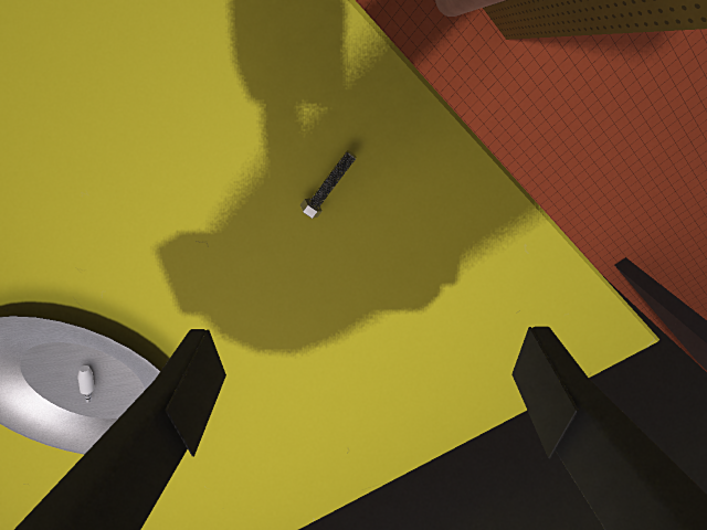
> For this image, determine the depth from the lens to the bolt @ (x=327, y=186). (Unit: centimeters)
About 16.3cm.
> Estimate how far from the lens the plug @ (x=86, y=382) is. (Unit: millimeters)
About 236mm.
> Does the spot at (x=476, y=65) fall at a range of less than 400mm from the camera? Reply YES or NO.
NO.
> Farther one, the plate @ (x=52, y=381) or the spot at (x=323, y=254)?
The plate @ (x=52, y=381).
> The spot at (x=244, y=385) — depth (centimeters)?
About 25.4cm.
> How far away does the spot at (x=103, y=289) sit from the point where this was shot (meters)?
About 0.207m.
